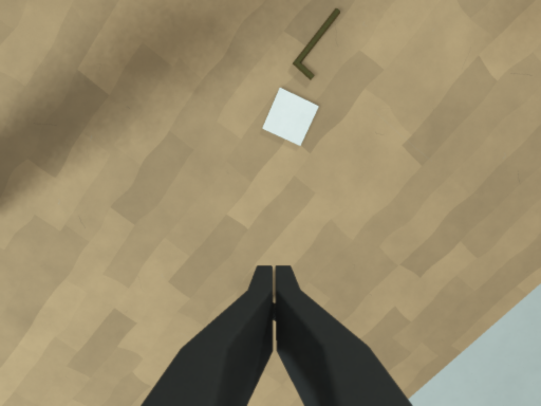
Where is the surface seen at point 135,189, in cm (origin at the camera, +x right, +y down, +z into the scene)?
(-16.4, -1.6, 37.7)

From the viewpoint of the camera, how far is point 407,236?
0.400 metres

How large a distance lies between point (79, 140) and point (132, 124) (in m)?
0.066

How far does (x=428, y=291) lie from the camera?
0.422 metres

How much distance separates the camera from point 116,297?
415 mm

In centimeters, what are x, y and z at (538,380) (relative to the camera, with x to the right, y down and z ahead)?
(130.1, 86.0, 150.0)

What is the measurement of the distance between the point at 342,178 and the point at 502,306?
0.973 ft

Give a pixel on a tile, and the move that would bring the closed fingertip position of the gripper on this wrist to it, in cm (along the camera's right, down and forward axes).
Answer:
[290, 116], offset (2.1, -13.1, 24.4)

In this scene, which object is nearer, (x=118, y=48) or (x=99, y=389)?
(x=118, y=48)

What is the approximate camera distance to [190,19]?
0.329m

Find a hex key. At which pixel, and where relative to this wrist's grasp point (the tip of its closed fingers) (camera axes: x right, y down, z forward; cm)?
[313,43], offset (4.5, -20.3, 22.2)

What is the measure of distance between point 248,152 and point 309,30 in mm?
148

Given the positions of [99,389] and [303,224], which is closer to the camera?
[303,224]

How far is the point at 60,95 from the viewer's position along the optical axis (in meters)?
0.347

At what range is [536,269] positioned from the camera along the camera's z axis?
41.6cm

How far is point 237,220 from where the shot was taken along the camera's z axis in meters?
0.390

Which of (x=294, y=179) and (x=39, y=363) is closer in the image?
(x=294, y=179)

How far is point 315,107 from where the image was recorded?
0.352m

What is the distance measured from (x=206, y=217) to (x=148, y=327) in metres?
0.183
